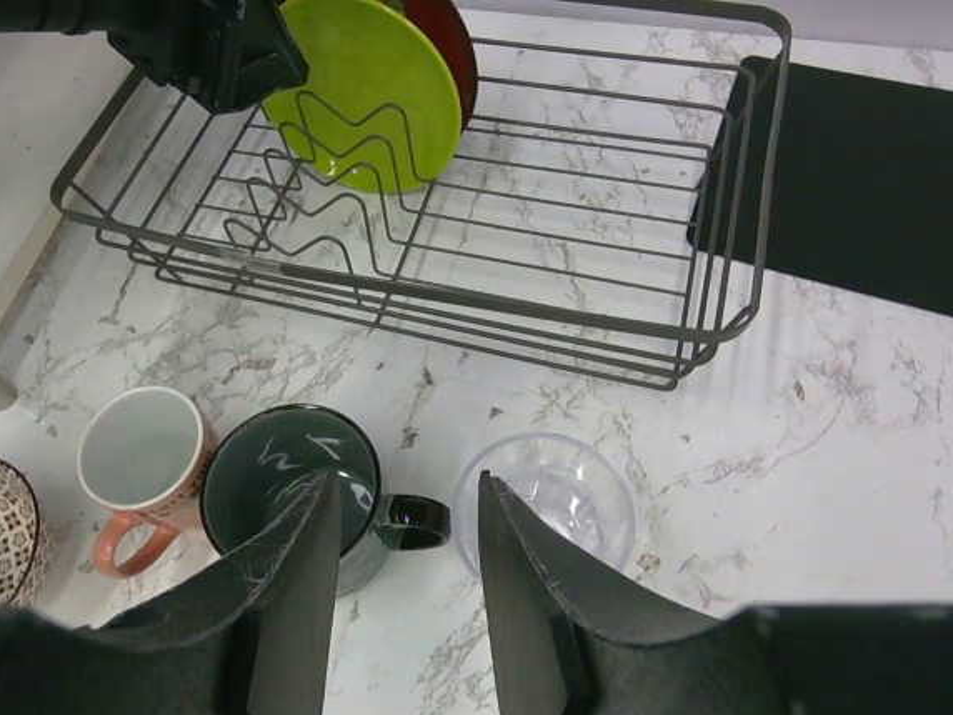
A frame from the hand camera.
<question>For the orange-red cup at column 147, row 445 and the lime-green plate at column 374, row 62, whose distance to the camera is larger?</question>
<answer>The lime-green plate</answer>
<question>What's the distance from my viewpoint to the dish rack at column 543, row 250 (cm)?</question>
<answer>47.4 centimetres</answer>
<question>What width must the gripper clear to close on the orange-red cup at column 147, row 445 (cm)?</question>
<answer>6.2 centimetres</answer>
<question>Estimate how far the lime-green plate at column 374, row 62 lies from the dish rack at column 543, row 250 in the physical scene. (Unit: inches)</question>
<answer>6.8 inches</answer>
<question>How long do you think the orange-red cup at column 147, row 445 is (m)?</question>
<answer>0.101 metres</answer>
